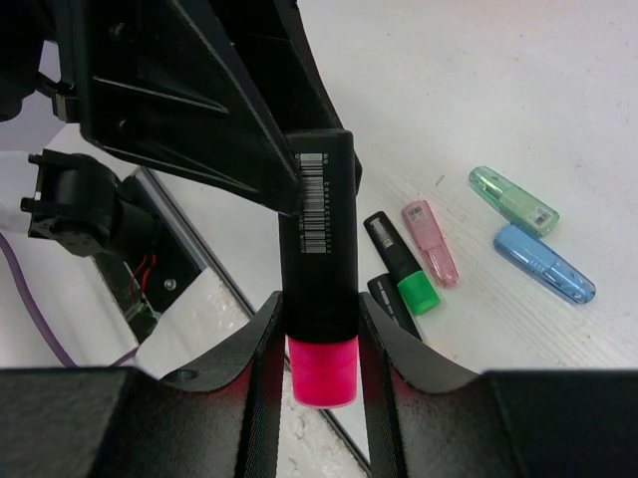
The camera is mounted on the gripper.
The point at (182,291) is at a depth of 438 mm.
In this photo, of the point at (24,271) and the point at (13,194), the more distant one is the point at (24,271).
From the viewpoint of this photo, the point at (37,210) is 328 mm away.
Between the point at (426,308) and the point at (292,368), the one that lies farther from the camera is the point at (426,308).
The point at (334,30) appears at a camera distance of 484 mm.
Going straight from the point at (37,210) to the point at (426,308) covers 340 mm.
